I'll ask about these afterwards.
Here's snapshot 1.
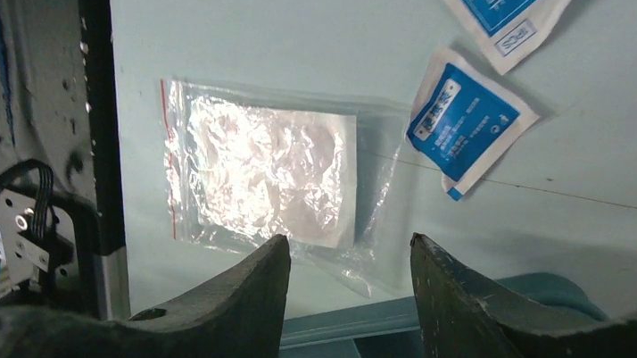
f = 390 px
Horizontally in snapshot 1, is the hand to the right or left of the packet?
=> Left
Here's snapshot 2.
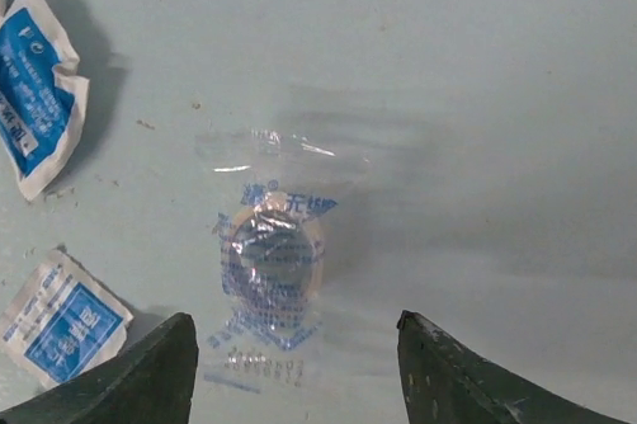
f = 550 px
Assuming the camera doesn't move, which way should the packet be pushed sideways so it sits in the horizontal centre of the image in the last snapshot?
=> Right
